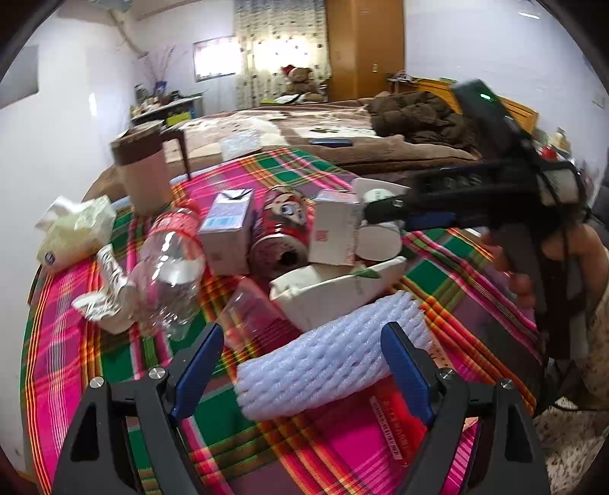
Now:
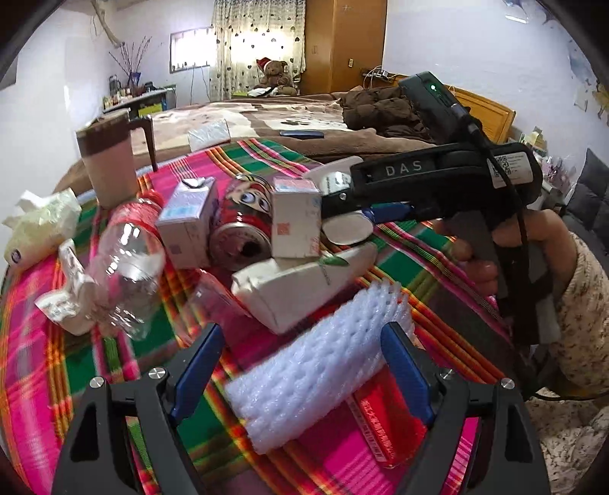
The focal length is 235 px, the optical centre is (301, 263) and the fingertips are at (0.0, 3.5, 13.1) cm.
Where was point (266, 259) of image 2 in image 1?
[303, 266]
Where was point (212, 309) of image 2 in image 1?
[248, 313]
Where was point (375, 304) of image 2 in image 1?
[390, 309]
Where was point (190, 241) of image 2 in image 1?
[231, 250]
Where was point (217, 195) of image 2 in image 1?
[255, 205]
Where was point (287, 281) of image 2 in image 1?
[323, 290]
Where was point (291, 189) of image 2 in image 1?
[331, 198]
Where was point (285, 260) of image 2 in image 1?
[321, 265]
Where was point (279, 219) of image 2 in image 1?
[318, 226]
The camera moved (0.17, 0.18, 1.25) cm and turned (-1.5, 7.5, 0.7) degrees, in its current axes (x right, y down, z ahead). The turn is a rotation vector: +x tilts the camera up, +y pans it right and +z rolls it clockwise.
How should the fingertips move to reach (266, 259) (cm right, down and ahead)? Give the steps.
In image 1: (303, 266)
Lens distortion: small
With the camera's turn undone = (303, 266) rotated by (1.5, -7.5, -0.7) degrees = (272, 260)
Shift in x = 272 - 266 = 6 px, too small to triangulate
Depth by eye ≈ 17.8 cm
Right of the camera = (x - centre x) × depth / focal length = (266 - 301) × 17.8 / 235 = -2.7 cm
Down from the camera = (y - centre y) × depth / focal length = (259 - 263) × 17.8 / 235 = -0.3 cm
From the fingertips = (right, down, depth) - fingertips = (-2.7, -0.3, 17.8) - (0.0, 3.5, 13.1) = (-2.7, -3.8, 4.7) cm
Between the fingers? no
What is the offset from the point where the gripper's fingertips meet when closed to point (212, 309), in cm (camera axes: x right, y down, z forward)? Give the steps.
In image 1: (248, 313)
Lens distortion: small
With the camera's turn undone = (248, 313) rotated by (1.5, -7.5, -0.7) degrees = (215, 309)
Shift in x = 215 - 212 = 3 px, too small to triangulate
Depth by eye ≈ 16.1 cm
Right of the camera ≈ -6.5 cm
Down from the camera ≈ 3.4 cm
From the fingertips = (right, down, depth) - fingertips = (-6.5, 3.4, 16.1) - (0.0, 3.5, 13.1) = (-6.5, -0.1, 3.0) cm
Between the fingers? no
